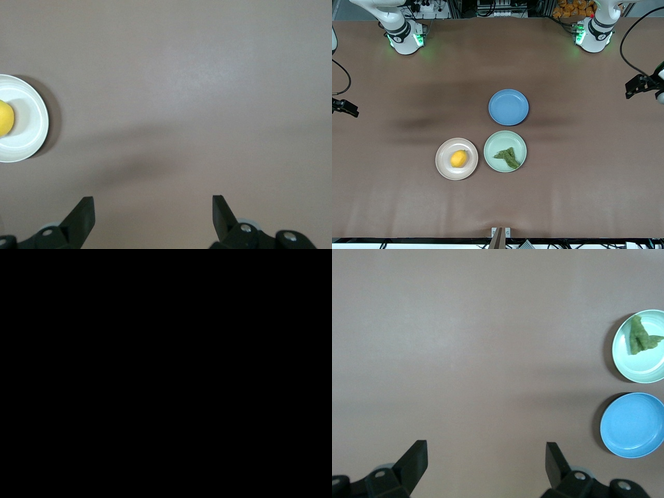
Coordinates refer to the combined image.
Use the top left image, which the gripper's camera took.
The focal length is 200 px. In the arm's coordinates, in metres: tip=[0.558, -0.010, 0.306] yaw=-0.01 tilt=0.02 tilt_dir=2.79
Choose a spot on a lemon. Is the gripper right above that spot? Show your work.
Lemon: at (4, 118)
Where the gripper would land: (164, 136)
Offset right in the image ~ -0.347 m
Offset up in the image ~ 0.050 m
Image right, in the arm's axes = (cos(yaw), sin(yaw)) = (cos(-0.01), sin(-0.01)) = (1.000, -0.010)
Image up, in the arm's axes = (-sin(yaw), cos(yaw)) = (0.010, 1.000)
Move = offset right * image right + offset up * image up = -0.347 * (1.000, -0.010) + 0.050 * (0.010, 1.000) = (-0.346, 0.053) m
Goal = tip + move = (0.558, -0.010) + (-0.346, 0.053) = (0.212, 0.043) m
Distance to move = sqrt((-0.346)**2 + 0.053**2) = 0.350 m
Lined up (within 0.02 m)? 0.350 >= 0.02, so no
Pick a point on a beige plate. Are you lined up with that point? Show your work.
Beige plate: at (28, 137)
Where the gripper would land: (164, 136)
Offset right in the image ~ -0.321 m
Offset up in the image ~ 0.003 m
Image right, in the arm's axes = (cos(yaw), sin(yaw)) = (cos(-0.01), sin(-0.01)) = (1.000, -0.010)
Image up, in the arm's axes = (-sin(yaw), cos(yaw)) = (0.010, 1.000)
Move = offset right * image right + offset up * image up = -0.321 * (1.000, -0.010) + 0.003 * (0.010, 1.000) = (-0.321, 0.006) m
Goal = tip + move = (0.558, -0.010) + (-0.321, 0.006) = (0.237, -0.004) m
Distance to move = sqrt((-0.321)**2 + 0.006**2) = 0.321 m
Lined up (within 0.02 m)? 0.321 >= 0.02, so no
